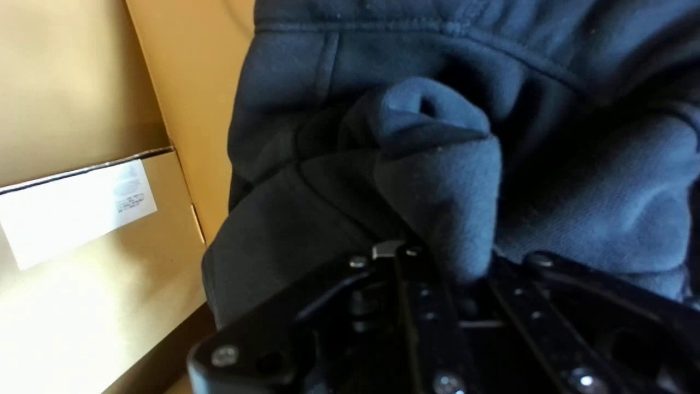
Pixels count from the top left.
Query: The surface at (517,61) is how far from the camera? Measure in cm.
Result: 19.1 cm
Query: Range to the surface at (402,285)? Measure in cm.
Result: 10.3 cm
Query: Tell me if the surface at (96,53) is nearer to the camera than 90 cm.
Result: Yep
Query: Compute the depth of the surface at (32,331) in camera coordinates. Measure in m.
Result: 0.280 m
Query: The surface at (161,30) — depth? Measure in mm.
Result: 400 mm
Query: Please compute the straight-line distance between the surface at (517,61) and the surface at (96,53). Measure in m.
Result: 0.376 m
